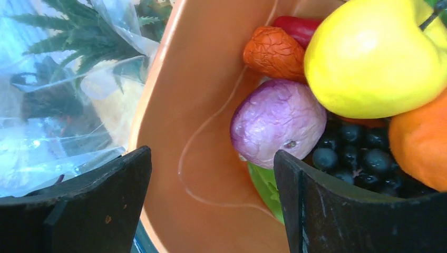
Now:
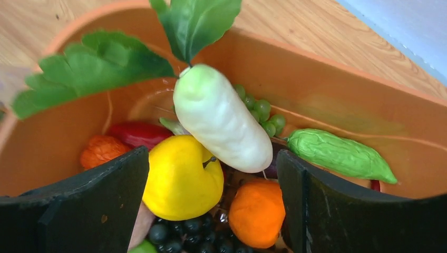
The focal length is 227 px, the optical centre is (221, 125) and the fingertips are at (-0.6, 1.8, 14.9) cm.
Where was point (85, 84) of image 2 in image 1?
out of view
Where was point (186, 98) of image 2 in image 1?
out of view
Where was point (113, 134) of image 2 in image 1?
[279, 26]
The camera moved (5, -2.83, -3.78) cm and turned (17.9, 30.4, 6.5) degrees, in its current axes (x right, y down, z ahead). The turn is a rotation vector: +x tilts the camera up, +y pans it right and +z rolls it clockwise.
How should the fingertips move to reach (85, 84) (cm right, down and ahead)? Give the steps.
Match in image 1: out of view, so can't triangulate
Depth by eye: about 13.5 cm
Right of the camera = (x - centre x) * depth / focal length = (85 - 221) * 13.5 / 227 = -8.1 cm
Down from the camera = (y - centre y) * depth / focal length = (84 - 125) * 13.5 / 227 = -2.4 cm
From the fingertips = (right, down, depth) - fingertips = (-8.1, -2.4, 13.5) - (-0.6, 1.8, 14.9) = (-7.5, -4.2, -1.4) cm
If I closed now, would that point be between the fingertips? no
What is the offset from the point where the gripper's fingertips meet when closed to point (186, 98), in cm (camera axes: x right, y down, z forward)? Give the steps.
Match in image 1: out of view, so can't triangulate
Depth by eye: about 16.2 cm
Right of the camera = (x - centre x) * depth / focal length = (186 - 221) * 16.2 / 227 = -2.5 cm
Down from the camera = (y - centre y) * depth / focal length = (98 - 125) * 16.2 / 227 = -1.9 cm
From the fingertips = (right, down, depth) - fingertips = (-2.5, -1.9, 16.2) - (-0.6, 1.8, 14.9) = (-1.9, -3.7, 1.3) cm
If I closed now, would that point be between the fingertips? no
